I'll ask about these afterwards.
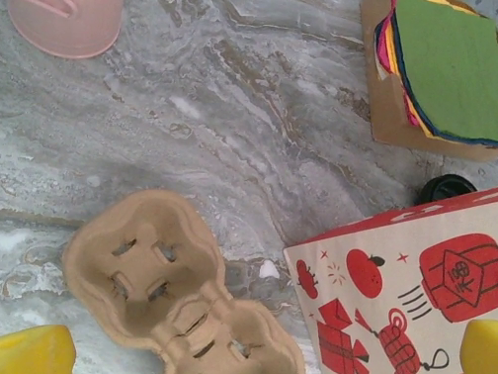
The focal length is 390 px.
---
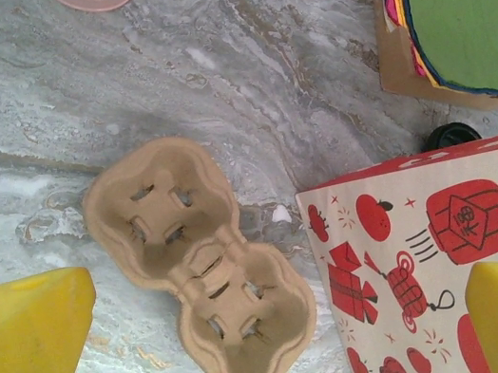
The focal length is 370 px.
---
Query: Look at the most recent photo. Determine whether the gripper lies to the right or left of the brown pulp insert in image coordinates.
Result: right
